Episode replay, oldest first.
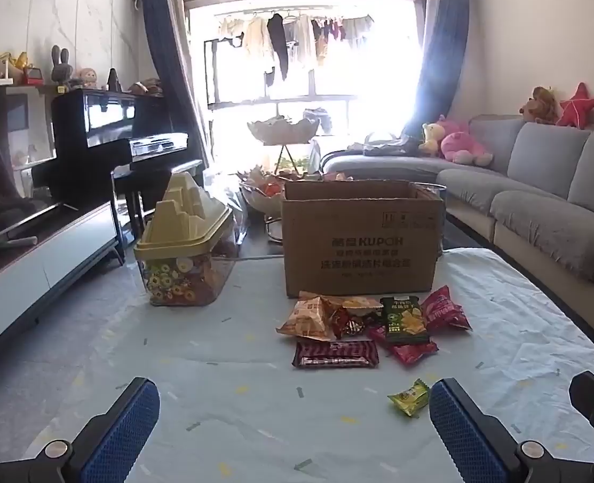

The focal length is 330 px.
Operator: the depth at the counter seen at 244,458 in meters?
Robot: 0.228 m
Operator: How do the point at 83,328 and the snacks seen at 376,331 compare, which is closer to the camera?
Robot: The snacks seen at 376,331
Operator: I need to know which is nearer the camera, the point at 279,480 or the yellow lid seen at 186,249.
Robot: The point at 279,480
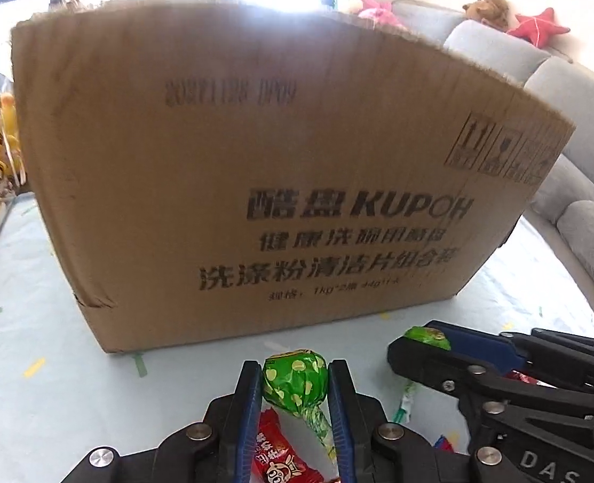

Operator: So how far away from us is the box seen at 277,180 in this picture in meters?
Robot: 0.098 m
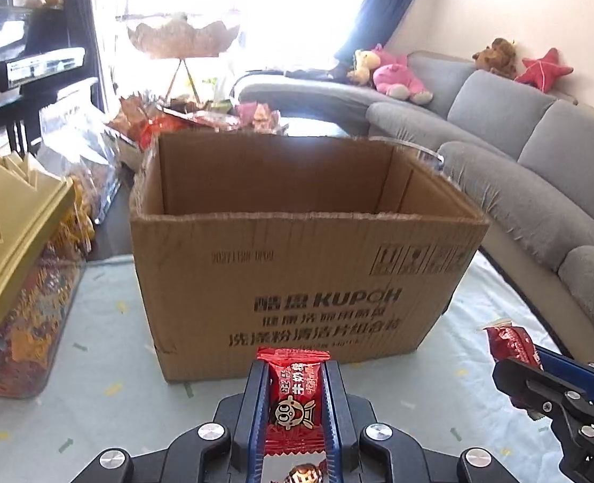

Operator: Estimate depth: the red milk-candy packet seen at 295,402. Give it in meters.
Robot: 0.099 m
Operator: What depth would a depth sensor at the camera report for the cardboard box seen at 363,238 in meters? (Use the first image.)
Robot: 0.454 m
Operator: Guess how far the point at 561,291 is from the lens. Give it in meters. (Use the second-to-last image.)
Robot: 0.264 m
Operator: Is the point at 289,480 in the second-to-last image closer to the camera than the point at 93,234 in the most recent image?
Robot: Yes
